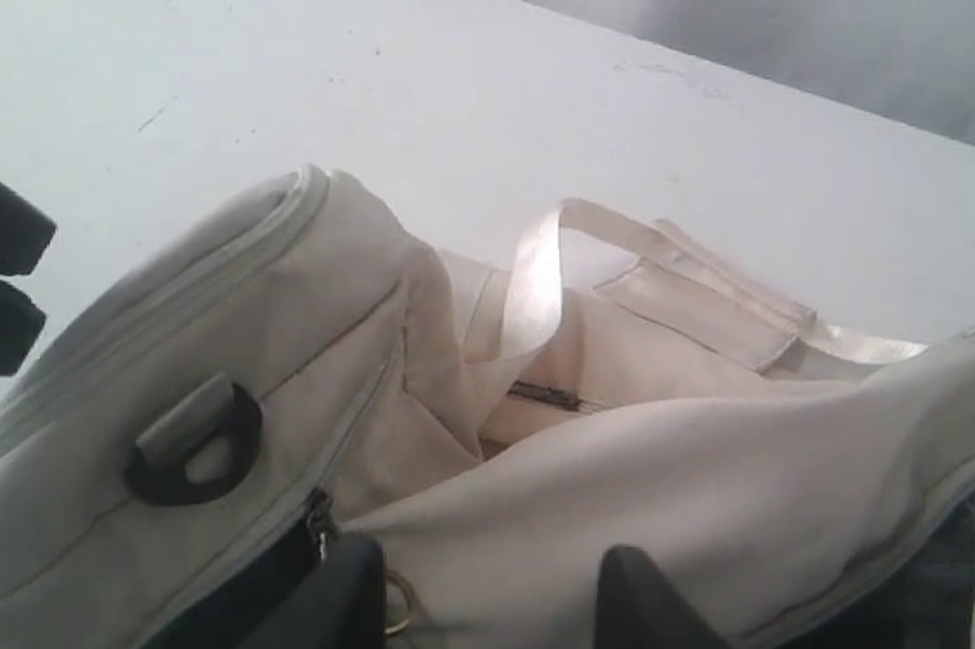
Where's the zipper slider near 320,525 relative to the claw, left or right?
a: left
b: right

a

